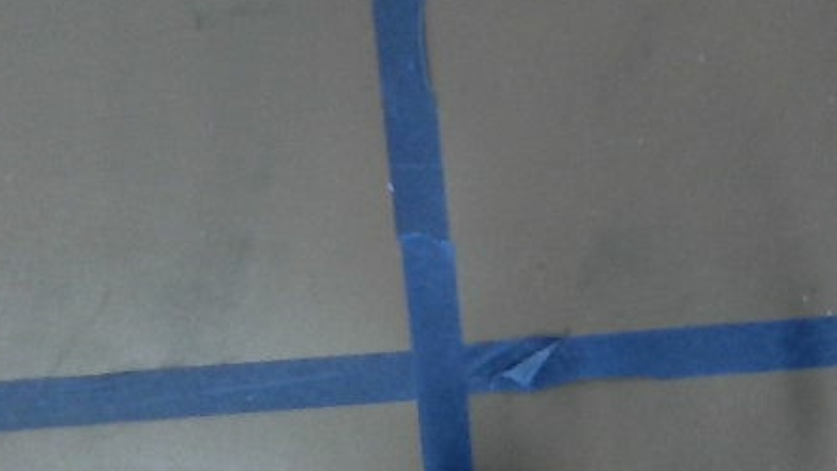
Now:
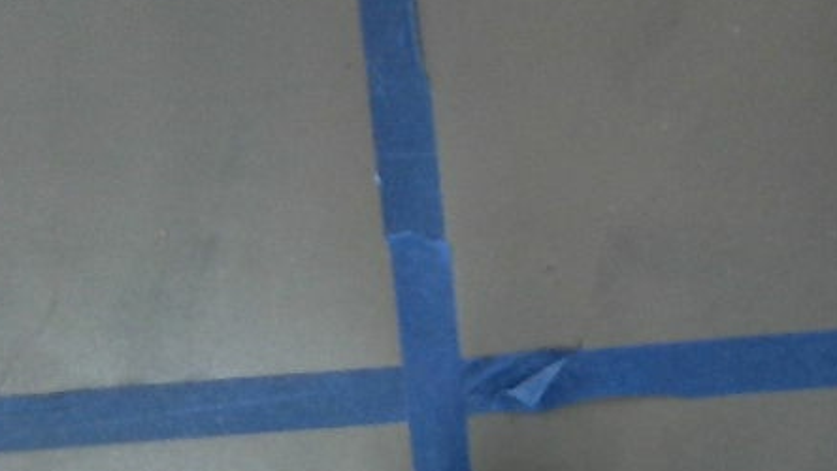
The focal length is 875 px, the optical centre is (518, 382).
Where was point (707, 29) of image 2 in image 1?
[677, 57]
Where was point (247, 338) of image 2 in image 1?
[276, 326]
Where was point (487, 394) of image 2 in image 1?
[486, 376]
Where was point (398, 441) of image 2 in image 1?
[408, 418]
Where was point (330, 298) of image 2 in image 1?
[349, 291]
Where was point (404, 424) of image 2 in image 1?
[413, 403]
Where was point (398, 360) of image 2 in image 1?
[408, 346]
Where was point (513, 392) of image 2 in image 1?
[509, 374]
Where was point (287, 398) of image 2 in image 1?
[310, 379]
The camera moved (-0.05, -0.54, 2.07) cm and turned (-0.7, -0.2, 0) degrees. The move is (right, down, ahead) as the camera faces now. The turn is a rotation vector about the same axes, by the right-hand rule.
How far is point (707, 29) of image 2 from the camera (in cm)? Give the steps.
Match in image 1: (677, 57)
Lens distortion: small
Without the rotation = (677, 57) rotated by (0.7, 0.2, 0) degrees = (681, 45)
Parallax in x = 681 - 707 = -26 px
Pixels from centre = 681 - 518 = 163 px
Depth = (focal length * move right - pixels from centre * move ahead) / parallax = (875 * (-0.05) - 163 * 2.07) / (-26) = (-43.75 - 337.41) / (-26) = -381.16 / (-26) = 14.7 cm
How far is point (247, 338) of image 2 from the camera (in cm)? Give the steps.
Match in image 1: (276, 326)
Lens distortion: small
Without the rotation = (276, 326) rotated by (0.7, 0.2, 0) degrees = (279, 315)
Parallax in x = 279 - 247 = 32 px
Pixels from centre = 279 - 518 = -239 px
Depth = (focal length * move right - pixels from centre * move ahead) / parallax = (875 * (-0.05) - (-239) * 2.07) / 32 = (-43.75 - (-494.73)) / 32 = 450.98 / 32 = 14.1 cm
